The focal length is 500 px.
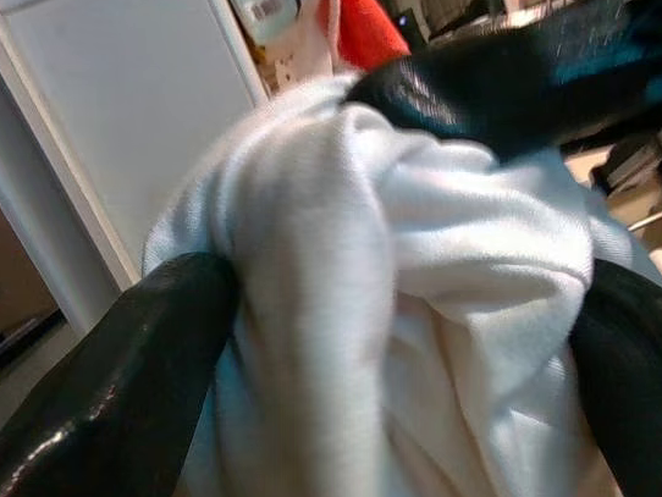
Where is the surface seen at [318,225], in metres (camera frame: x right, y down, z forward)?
(-0.002, -0.003, 0.071)

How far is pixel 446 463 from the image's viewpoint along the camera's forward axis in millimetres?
84

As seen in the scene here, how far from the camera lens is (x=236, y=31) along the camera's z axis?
1.153 feet

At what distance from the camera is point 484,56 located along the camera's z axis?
0.09 meters

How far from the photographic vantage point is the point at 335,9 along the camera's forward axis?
43.3 cm

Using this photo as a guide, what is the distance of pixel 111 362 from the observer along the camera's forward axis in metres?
0.06

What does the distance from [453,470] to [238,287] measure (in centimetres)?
4.9

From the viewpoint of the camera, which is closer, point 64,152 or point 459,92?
point 459,92

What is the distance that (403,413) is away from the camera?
83mm

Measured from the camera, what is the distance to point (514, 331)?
7.6 centimetres

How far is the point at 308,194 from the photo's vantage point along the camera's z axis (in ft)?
0.24

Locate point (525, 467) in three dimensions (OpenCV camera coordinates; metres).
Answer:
(0.031, 0.035, 0.079)

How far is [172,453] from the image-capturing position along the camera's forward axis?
7.2 centimetres

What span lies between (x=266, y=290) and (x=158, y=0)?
32.6 cm

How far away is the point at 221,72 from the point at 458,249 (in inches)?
12.59

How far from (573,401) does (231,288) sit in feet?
0.20

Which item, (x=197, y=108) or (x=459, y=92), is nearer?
(x=459, y=92)

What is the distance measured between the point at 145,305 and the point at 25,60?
1.101 feet

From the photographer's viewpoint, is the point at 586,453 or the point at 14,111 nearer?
the point at 586,453

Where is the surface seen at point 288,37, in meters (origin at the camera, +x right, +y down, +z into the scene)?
(-0.037, -0.187, 0.431)

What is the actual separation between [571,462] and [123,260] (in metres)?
0.34
